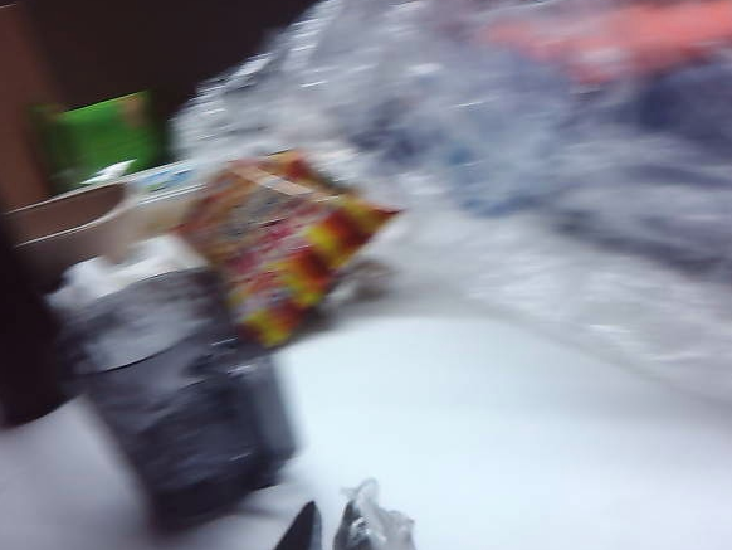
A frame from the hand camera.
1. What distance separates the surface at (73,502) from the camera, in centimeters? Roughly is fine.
Roughly 31 cm
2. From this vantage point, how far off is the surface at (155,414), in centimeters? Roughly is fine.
Roughly 24 cm
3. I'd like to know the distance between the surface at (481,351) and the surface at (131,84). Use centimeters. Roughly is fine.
Roughly 72 cm
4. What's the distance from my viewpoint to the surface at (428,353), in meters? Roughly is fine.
Roughly 0.35 m
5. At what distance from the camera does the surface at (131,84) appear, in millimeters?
Roughly 842 mm
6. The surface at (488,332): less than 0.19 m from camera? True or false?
False
